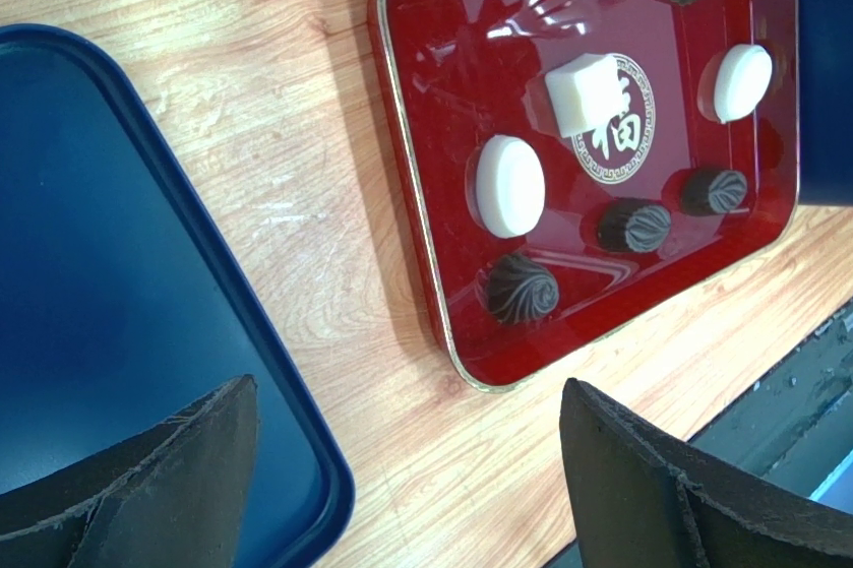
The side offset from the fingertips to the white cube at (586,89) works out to 6.8 cm to the right.
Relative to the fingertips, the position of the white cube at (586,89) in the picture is higher.
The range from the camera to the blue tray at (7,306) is 17.7 cm.
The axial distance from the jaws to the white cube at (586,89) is 15.3 cm.
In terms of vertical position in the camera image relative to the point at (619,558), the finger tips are further up.
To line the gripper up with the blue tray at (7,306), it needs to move 10.9 cm to the left.
